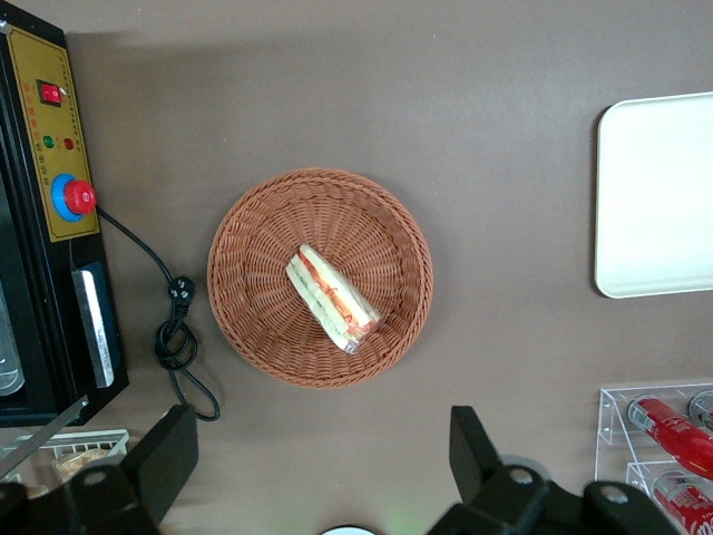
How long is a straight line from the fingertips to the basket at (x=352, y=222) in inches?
17.1 inches.
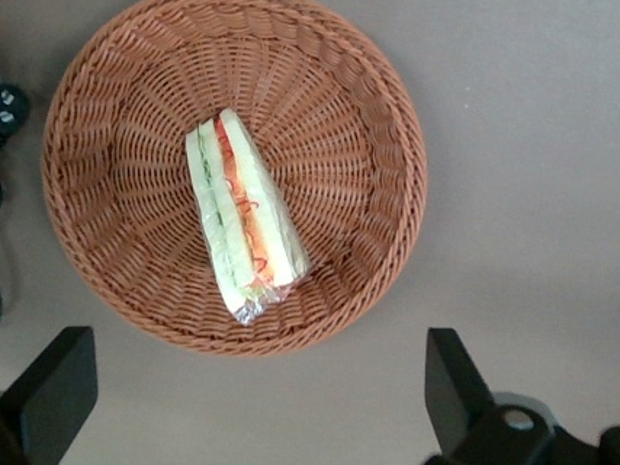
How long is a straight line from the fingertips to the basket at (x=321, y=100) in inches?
11.9 inches.
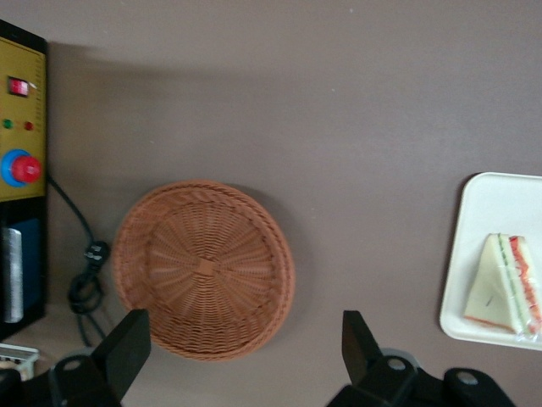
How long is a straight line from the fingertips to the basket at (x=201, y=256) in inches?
15.6 inches.
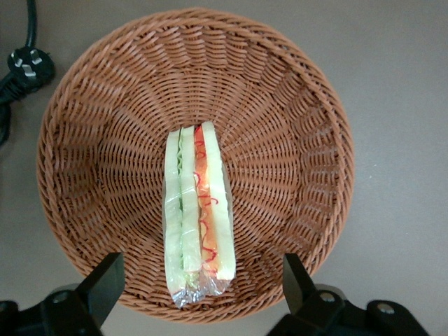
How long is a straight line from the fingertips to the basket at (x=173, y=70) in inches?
7.8 inches.
